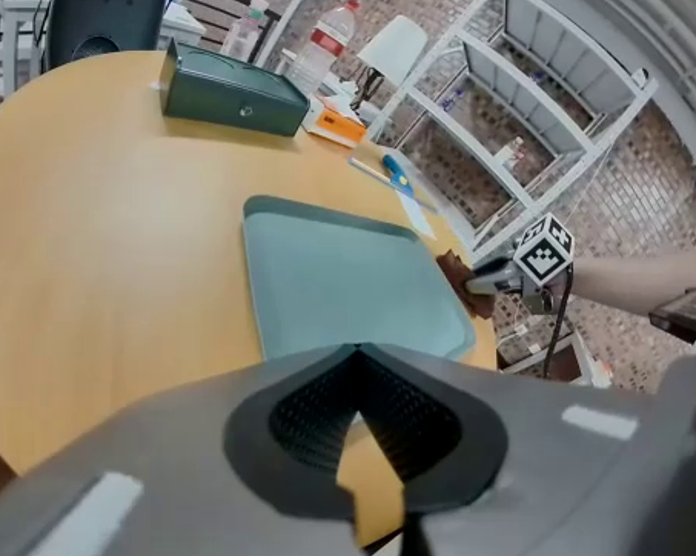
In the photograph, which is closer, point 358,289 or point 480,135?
point 358,289

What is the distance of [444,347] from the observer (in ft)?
1.000

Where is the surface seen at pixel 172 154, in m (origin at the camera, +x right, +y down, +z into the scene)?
(-0.210, -0.137, 0.209)

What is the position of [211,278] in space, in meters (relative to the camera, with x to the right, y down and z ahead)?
(-0.114, 0.004, 0.180)

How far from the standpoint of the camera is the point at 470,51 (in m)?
0.792

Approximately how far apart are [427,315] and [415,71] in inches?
50.14

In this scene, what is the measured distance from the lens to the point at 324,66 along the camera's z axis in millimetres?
455

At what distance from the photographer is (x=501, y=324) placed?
1653mm

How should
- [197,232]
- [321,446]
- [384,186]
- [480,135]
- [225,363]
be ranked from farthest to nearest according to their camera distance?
1. [480,135]
2. [384,186]
3. [197,232]
4. [225,363]
5. [321,446]

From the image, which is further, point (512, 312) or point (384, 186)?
point (512, 312)

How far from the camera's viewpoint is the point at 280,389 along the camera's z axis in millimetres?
75

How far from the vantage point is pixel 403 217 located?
49.5cm

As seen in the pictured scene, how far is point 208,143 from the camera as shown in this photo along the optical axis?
0.253 m

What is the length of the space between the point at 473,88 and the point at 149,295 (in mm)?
1953

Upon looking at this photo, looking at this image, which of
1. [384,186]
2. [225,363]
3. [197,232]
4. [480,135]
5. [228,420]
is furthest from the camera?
[480,135]

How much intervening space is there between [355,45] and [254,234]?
237.6 centimetres

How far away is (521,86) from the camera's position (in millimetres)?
726

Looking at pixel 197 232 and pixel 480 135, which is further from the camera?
pixel 480 135

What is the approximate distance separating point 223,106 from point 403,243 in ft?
1.247

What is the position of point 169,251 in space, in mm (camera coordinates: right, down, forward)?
(-149, -17, 166)

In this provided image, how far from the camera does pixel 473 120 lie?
49.34 inches

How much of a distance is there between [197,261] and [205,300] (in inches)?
1.43

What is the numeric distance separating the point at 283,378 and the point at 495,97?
1867mm
